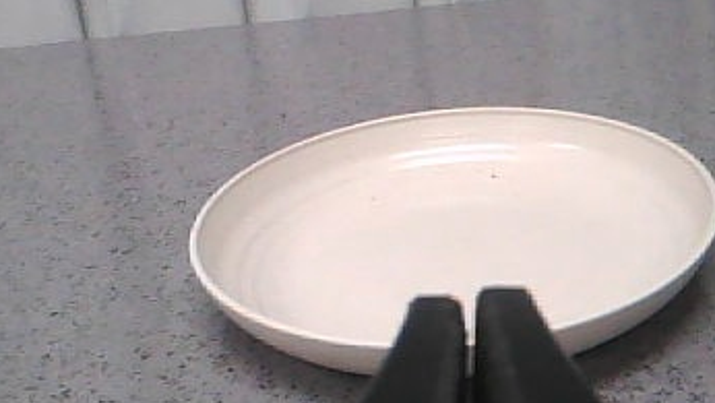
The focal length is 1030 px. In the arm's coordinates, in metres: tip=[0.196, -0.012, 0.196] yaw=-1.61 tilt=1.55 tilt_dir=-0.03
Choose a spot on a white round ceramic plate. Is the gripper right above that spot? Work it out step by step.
White round ceramic plate: pixel (592, 213)
Going straight down, the gripper lands: below the image
Error right in the image ≈ 0.044 m
Error up in the image ≈ 0.265 m
Image right, in the arm's axes = (cos(yaw), sin(yaw)) = (cos(-1.61), sin(-1.61)) = (-0.039, -0.999)
Image up, in the arm's axes = (-sin(yaw), cos(yaw)) = (0.999, -0.039)
Move = error right × image right + error up × image up = 0.044 × (-0.039, -0.999) + 0.265 × (0.999, -0.039) = (0.263, -0.054) m
Goal = tip + move = (0.196, -0.012) + (0.263, -0.054) = (0.459, -0.066) m
Length of the move = √(0.263² + (-0.054)²) = 0.268 m
Lined up (within 0.02 m)? 0.268 ≥ 0.02, so no
